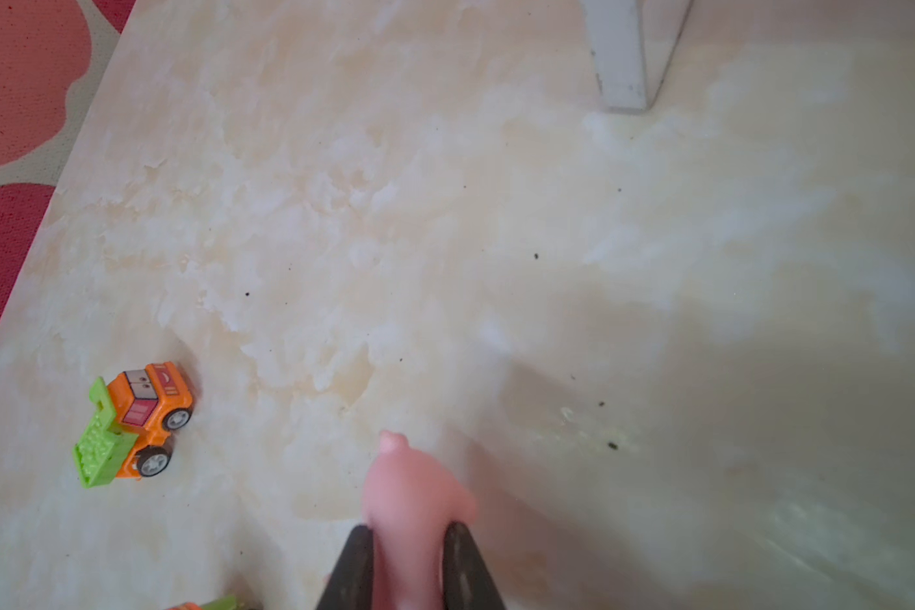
I want to know the distance between the gripper fingertips and the pink pig.
=> About 1.3 cm
